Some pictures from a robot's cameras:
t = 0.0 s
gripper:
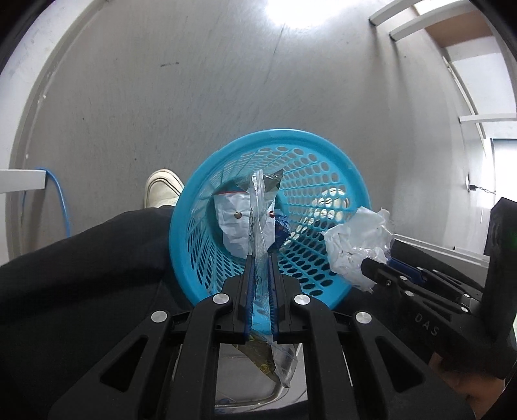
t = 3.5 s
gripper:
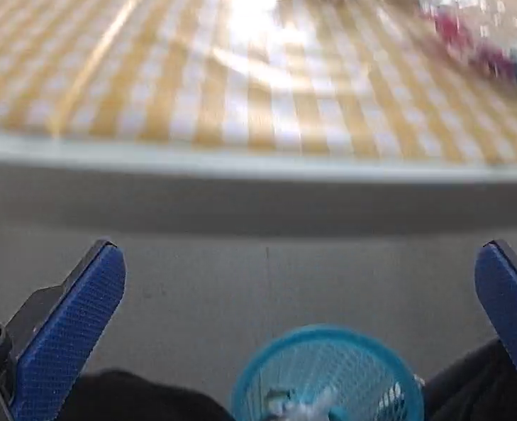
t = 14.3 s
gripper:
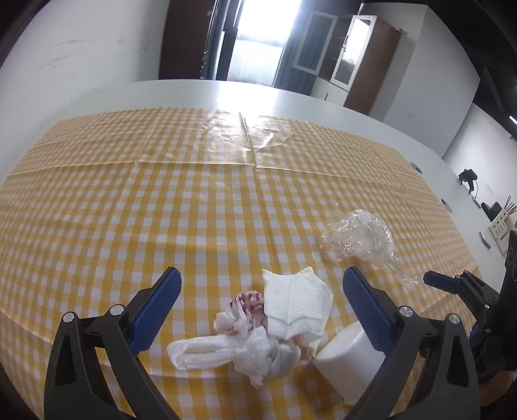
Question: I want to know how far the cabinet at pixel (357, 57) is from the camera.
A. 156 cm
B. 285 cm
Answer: A

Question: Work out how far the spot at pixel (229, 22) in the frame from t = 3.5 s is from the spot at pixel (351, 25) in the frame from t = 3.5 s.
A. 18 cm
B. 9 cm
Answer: B

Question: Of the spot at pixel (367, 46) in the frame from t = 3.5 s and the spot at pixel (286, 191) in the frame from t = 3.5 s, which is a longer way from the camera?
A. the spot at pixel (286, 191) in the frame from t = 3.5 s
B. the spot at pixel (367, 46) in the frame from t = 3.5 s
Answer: B

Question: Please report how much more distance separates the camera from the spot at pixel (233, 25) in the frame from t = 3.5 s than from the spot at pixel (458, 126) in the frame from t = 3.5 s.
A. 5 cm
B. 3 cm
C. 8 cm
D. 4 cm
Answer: A

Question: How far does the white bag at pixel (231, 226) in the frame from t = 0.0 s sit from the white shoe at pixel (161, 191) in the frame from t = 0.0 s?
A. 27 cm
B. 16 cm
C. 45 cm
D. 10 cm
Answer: B

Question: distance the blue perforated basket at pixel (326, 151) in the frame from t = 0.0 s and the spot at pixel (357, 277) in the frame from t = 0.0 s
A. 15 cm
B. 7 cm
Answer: A

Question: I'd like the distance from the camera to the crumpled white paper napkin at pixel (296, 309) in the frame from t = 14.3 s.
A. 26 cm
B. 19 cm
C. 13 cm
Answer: C

